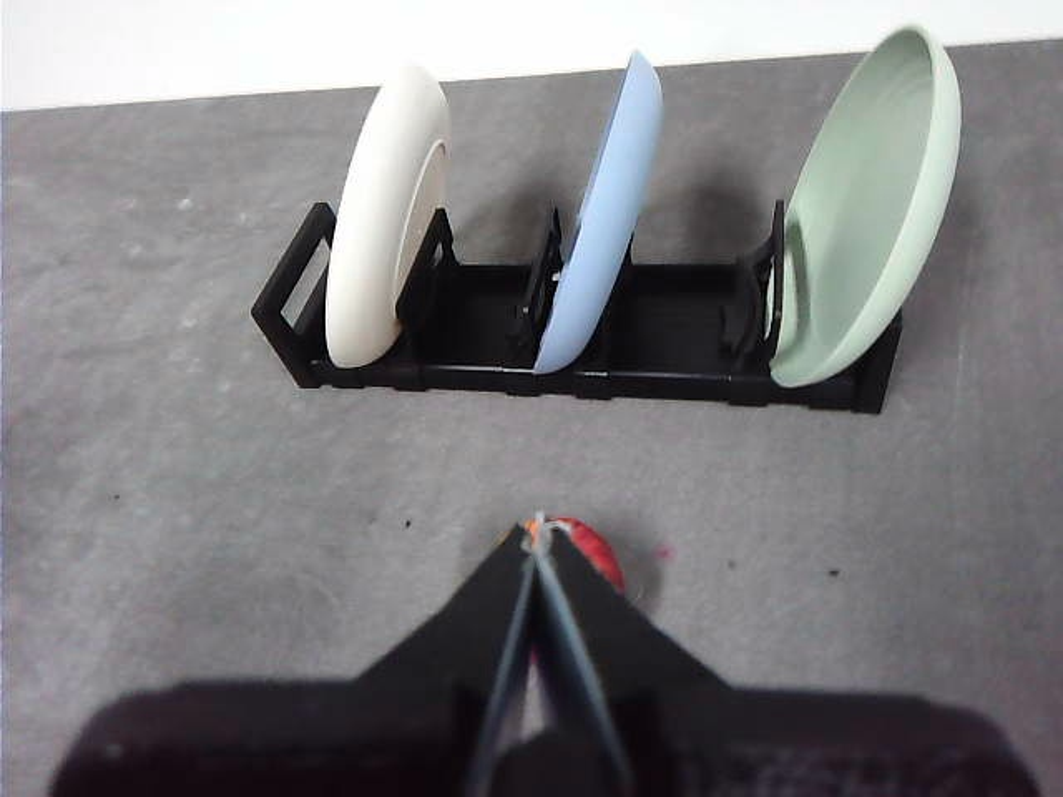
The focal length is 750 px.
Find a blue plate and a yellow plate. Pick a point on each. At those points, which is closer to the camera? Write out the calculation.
Blue plate: pixel (598, 210), depth ≈ 37.1 cm
Yellow plate: pixel (387, 213), depth ≈ 41.0 cm
Depths: 37.1 < 41.0
Closer: blue plate
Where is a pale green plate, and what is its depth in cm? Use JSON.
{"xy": [867, 210], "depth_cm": 43.3}
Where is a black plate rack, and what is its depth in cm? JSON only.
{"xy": [480, 332], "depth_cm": 55.5}
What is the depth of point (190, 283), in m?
0.663
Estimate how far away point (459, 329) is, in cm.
56.1
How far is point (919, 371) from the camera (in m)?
0.474
